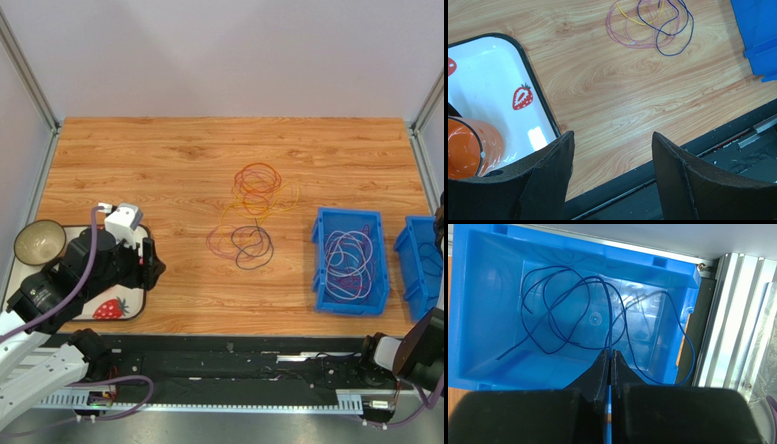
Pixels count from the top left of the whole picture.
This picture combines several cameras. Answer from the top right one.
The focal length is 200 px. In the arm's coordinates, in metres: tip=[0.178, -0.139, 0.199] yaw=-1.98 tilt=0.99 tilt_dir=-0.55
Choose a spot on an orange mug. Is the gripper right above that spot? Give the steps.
Orange mug: pixel (457, 146)
Going straight down, the gripper lands at: (590, 134)
Gap right in the picture ≈ -0.194 m
Gap up in the picture ≈ -0.020 m
Picture right, in the arm's axes = (cos(yaw), sin(yaw)) = (cos(-1.98), sin(-1.98)) = (-0.398, -0.917)
Picture up, in the arm's axes = (-sin(yaw), cos(yaw)) = (0.917, -0.398)
Move = gap right × picture right + gap up × picture up = -0.194 × (-0.398, -0.917) + (-0.020) × (0.917, -0.398) = (0.059, 0.186) m
Target = tip + move = (0.178, -0.139) + (0.059, 0.186) = (0.237, 0.047) m
Distance to move = √(0.059² + 0.186²) = 0.195 m
Lined up (within 0.02 m)? 0.195 ≥ 0.02, so no
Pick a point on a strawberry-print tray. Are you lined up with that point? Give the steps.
Strawberry-print tray: pixel (485, 78)
Going straight down, the gripper lands at: (590, 134)
Gap right in the picture ≈ -0.166 m
Gap up in the picture ≈ 0.085 m
Picture right, in the arm's axes = (cos(yaw), sin(yaw)) = (cos(-1.98), sin(-1.98)) = (-0.398, -0.917)
Picture up, in the arm's axes = (-sin(yaw), cos(yaw)) = (0.917, -0.398)
Move = gap right × picture right + gap up × picture up = -0.166 × (-0.398, -0.917) + 0.085 × (0.917, -0.398) = (0.144, 0.118) m
Target = tip + move = (0.178, -0.139) + (0.144, 0.118) = (0.322, -0.021) m
Distance to move = √(0.144² + 0.118²) = 0.186 m
Lined up (within 0.02 m)? 0.186 ≥ 0.02, so no
